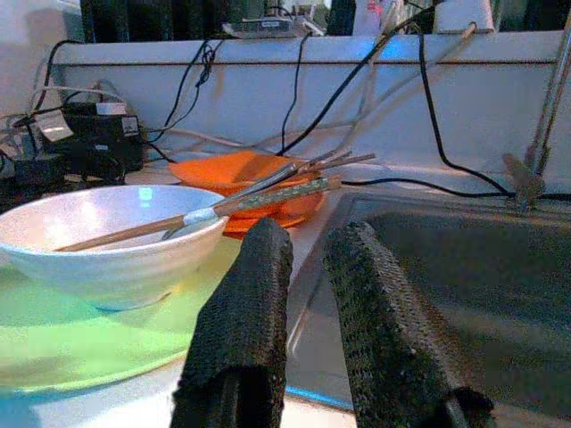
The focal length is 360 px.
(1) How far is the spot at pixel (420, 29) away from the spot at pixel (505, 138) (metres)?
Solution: About 0.201 metres
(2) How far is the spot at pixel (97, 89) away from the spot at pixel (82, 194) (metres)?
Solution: About 0.516 metres
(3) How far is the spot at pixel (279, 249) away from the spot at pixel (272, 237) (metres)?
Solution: About 0.005 metres
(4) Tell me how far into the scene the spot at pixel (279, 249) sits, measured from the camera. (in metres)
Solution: About 0.084 metres
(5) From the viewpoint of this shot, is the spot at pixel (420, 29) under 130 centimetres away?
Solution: Yep
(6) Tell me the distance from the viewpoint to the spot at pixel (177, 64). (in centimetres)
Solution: About 65.5 centimetres
